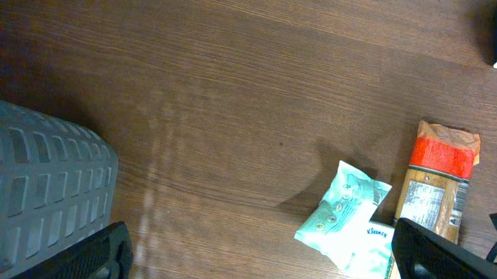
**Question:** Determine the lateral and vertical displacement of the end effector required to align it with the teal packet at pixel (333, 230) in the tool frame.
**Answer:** 0.088 meters right, 0.177 meters down

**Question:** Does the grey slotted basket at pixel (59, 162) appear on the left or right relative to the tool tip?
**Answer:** left

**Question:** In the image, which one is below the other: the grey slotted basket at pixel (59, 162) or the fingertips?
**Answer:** the fingertips

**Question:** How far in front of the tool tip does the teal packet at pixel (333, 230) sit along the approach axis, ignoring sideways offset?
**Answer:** 0.182 meters

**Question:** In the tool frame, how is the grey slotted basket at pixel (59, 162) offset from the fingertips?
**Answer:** 0.174 meters left, 0.043 meters down, 0.123 meters forward

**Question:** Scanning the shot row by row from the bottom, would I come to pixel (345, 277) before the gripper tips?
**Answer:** yes

